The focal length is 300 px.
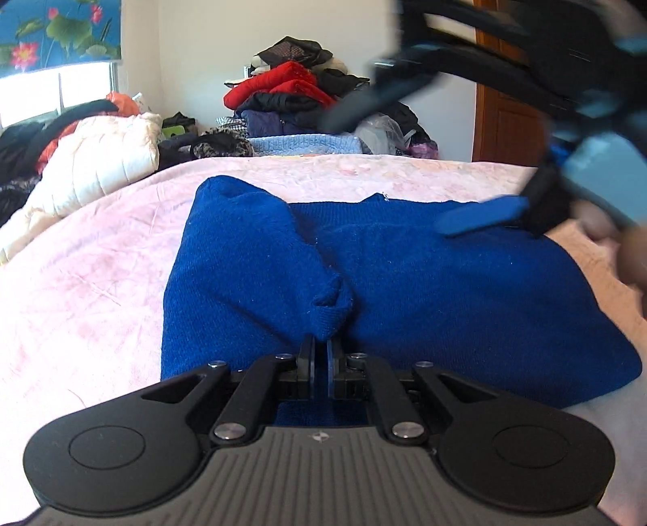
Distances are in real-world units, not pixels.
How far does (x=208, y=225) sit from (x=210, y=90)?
253.5 centimetres

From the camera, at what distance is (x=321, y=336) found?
0.445 feet

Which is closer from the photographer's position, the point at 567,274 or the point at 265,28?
the point at 567,274

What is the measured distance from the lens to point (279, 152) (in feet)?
2.571

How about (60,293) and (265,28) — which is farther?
(265,28)

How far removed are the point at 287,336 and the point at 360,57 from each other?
2283 millimetres

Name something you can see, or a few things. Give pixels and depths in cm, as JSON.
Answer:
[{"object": "blue knit sweater", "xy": [445, 283], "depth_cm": 17.3}, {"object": "pink bedsheet", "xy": [81, 283], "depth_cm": 21.4}, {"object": "wooden door", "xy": [506, 130], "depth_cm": 181.9}, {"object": "white padded jacket", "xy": [101, 170], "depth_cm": 43.2}]

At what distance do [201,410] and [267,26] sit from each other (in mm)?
2557

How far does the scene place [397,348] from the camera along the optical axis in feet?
0.465

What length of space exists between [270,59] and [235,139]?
1309mm

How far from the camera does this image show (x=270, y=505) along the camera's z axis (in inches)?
1.57

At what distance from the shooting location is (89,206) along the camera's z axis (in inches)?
15.40

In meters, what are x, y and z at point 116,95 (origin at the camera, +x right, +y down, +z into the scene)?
(-0.612, -0.526, 0.649)

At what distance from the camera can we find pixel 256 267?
163mm

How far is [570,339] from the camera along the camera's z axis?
13.6 cm

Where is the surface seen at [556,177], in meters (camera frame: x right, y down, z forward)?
(0.118, -0.046, 0.112)

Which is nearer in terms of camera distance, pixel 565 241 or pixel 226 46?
pixel 565 241

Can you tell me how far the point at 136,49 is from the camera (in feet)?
5.491
